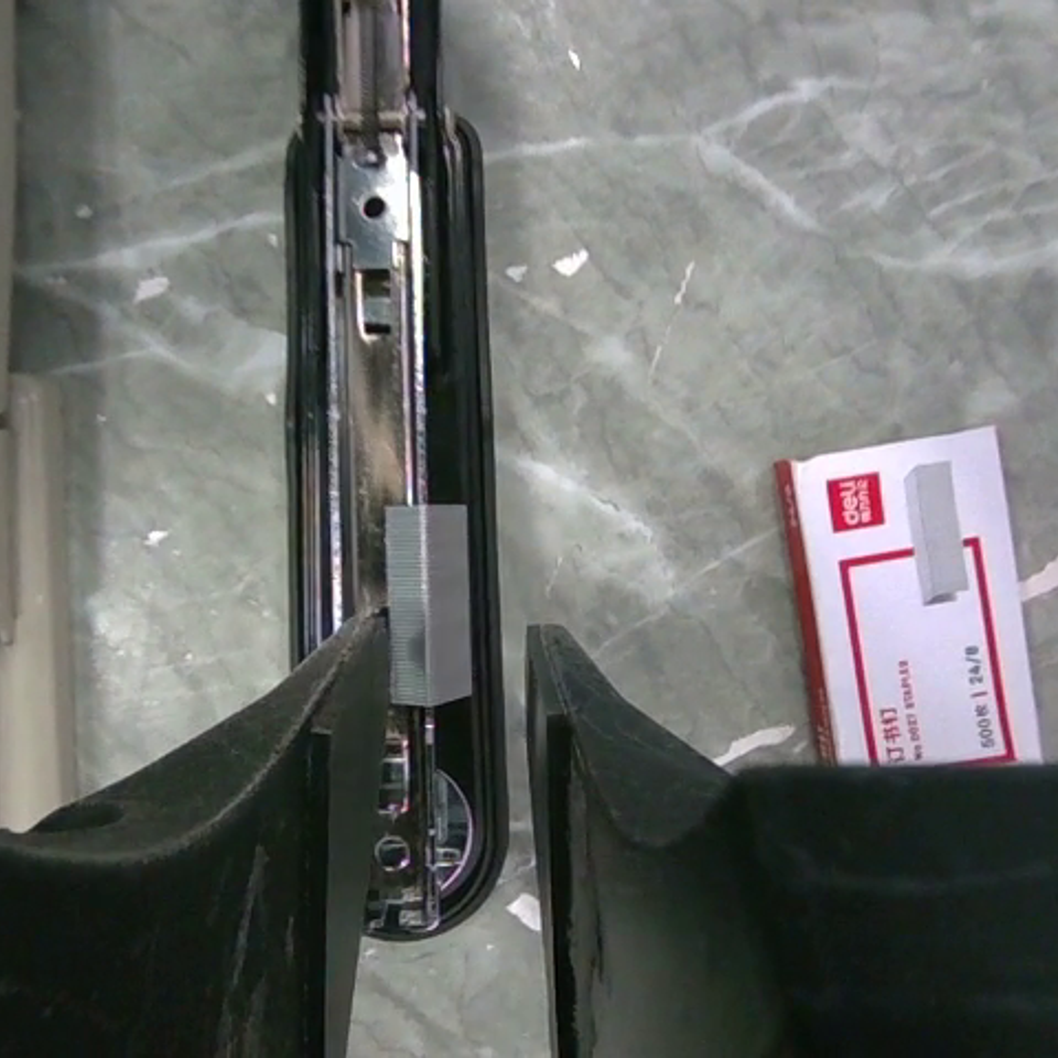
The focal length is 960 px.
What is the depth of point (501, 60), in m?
0.186
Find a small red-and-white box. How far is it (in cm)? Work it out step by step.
Position in the image: (893, 508)
Edge pixels: (800, 625), (1018, 593)
Apparent span = sqrt((1018 - 800)**2 + (625 - 593)**2) = 220 px
Actual span ~ 4.0 cm
Distance = focal length * actual span / apparent span = 960 * 4.0 / 220 = 17.5 cm
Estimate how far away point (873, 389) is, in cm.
18.8
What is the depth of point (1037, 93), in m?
0.185
